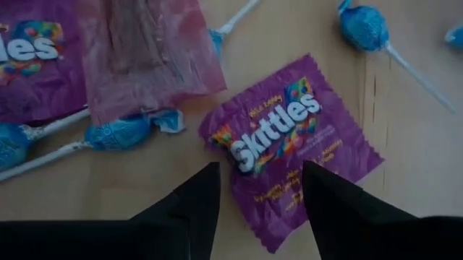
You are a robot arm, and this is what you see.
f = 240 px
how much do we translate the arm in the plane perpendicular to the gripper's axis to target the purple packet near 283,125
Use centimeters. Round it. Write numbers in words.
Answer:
Right by one centimetre / up by two centimetres
